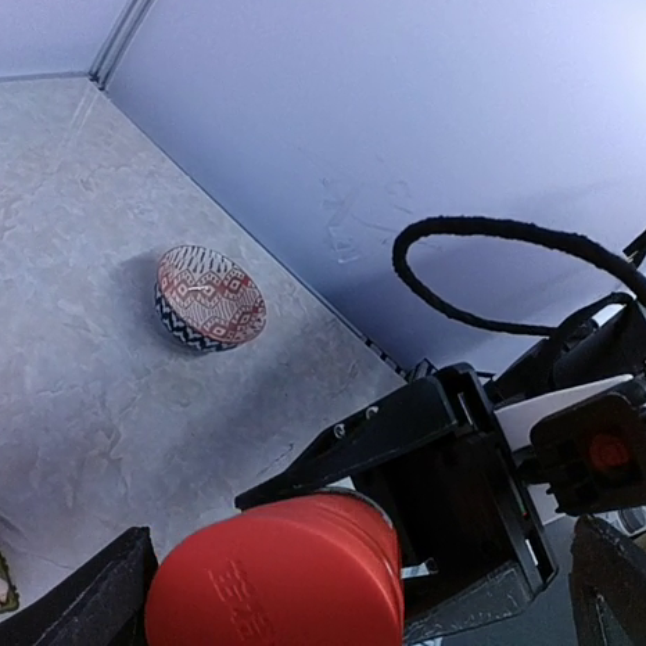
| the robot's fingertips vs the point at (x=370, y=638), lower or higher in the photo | Higher. |
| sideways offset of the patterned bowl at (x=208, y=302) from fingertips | Left 15.5 centimetres. |
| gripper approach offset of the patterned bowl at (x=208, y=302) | 38.6 centimetres. |
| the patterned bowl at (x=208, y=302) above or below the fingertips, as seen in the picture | Above. |
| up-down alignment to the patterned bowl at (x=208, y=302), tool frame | Down 11.9 centimetres. |
